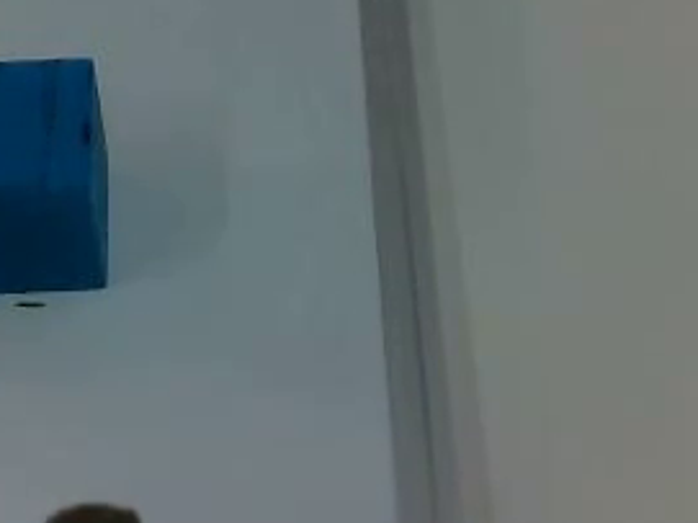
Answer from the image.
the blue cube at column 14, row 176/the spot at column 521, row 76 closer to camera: The blue cube at column 14, row 176
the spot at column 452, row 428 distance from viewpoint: 0.436m
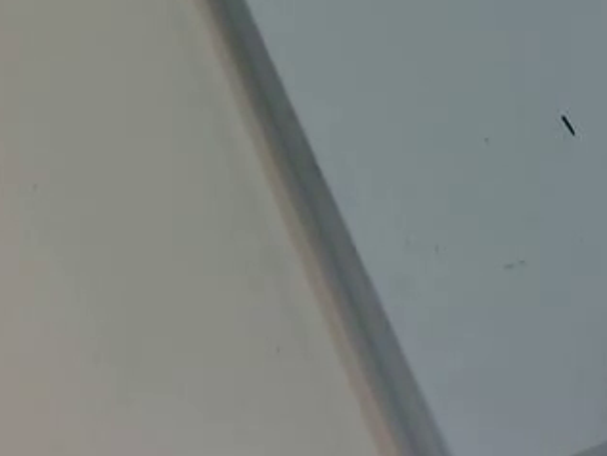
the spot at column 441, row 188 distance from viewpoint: 0.481m
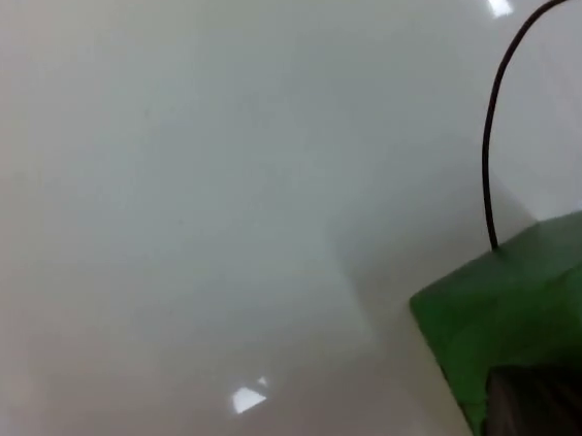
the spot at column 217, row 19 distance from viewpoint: 0.161m
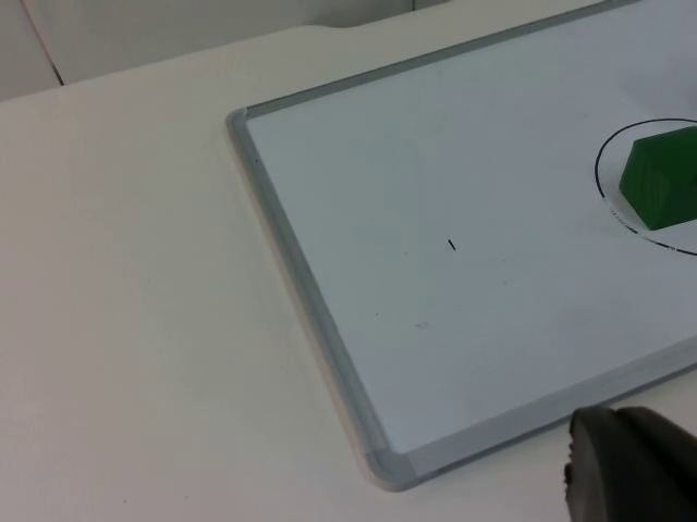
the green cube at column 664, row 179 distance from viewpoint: 0.466m
